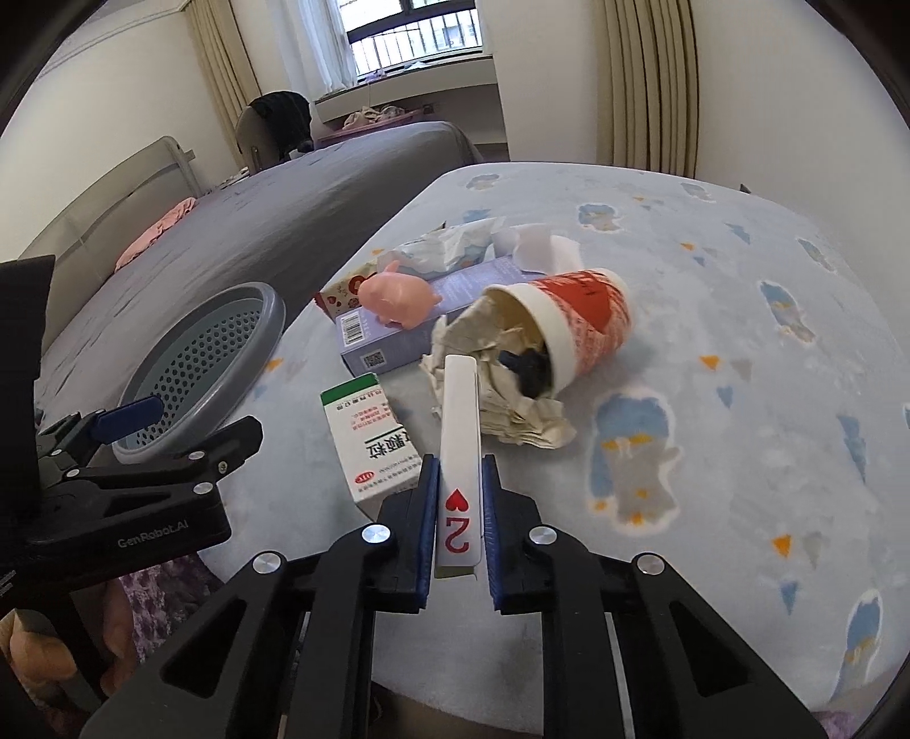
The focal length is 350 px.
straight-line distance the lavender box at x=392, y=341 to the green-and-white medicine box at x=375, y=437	0.076 m.
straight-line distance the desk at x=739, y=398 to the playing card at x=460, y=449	0.192 m.
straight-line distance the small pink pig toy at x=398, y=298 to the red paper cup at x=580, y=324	0.105 m.
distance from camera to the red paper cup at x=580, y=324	0.171 m.
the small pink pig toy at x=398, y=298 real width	0.044 m.
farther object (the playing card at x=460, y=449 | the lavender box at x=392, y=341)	The lavender box.
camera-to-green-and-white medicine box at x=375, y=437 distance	0.175 m.
